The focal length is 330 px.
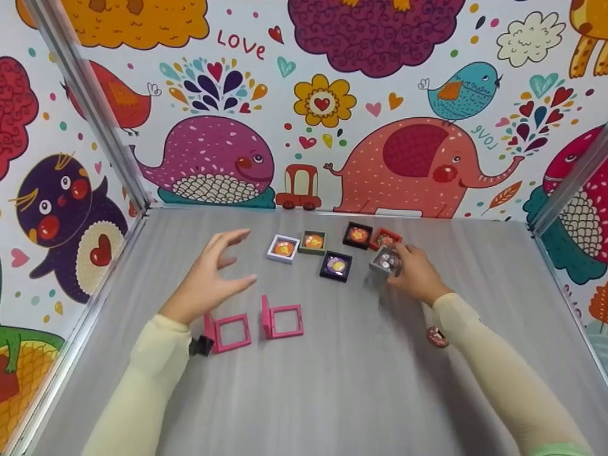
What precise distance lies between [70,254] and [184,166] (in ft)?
1.103

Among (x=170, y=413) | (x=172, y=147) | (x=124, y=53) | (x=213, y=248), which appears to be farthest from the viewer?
(x=172, y=147)

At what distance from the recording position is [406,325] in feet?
2.459

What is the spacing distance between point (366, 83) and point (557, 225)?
705 millimetres

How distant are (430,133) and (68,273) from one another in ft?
2.957

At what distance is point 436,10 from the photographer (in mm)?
590

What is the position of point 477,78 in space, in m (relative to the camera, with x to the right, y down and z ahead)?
(0.372, -0.319, 0.679)

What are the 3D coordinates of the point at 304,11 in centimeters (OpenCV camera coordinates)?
(0.2, -40.8, 61.7)

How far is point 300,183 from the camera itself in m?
0.942

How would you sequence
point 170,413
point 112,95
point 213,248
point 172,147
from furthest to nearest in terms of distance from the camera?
1. point 172,147
2. point 112,95
3. point 170,413
4. point 213,248

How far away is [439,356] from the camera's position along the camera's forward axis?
0.705 meters

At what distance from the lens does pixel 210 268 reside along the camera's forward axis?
52.4cm

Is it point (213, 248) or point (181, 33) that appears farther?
point (181, 33)

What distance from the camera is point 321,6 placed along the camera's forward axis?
2.002ft

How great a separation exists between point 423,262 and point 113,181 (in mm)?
822

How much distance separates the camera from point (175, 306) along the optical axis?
0.503 m

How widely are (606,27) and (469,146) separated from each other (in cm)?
31.9

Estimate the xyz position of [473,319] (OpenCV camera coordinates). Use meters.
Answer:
(0.295, 0.158, 0.558)

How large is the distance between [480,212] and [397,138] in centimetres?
37.8

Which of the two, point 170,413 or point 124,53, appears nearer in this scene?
point 170,413

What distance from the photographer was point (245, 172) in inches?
36.60

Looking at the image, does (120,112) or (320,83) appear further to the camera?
(120,112)

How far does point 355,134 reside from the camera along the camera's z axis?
80.7 cm
